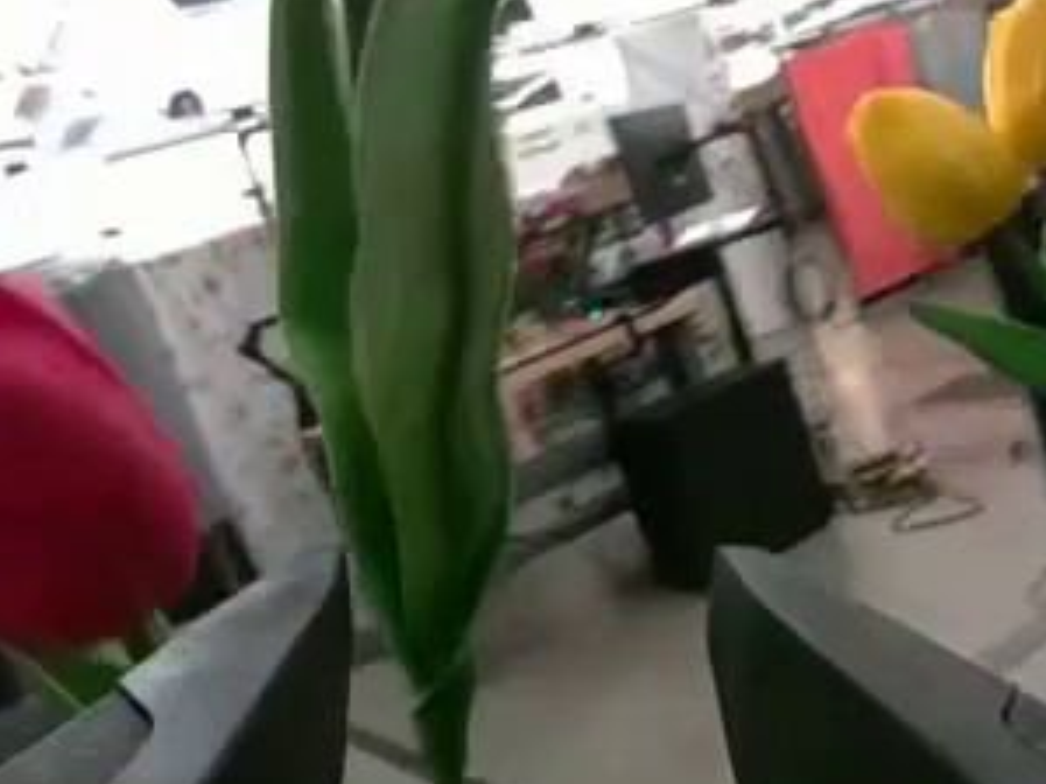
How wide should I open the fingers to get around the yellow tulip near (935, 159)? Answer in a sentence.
The yellow tulip near (935, 159) has a width of 3.0 cm.

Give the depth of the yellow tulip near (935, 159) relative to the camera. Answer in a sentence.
Along the camera's viewing axis, the yellow tulip near (935, 159) is 29.0 cm out.

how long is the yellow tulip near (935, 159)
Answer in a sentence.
The longest measurement of the yellow tulip near (935, 159) is around 4.5 cm.

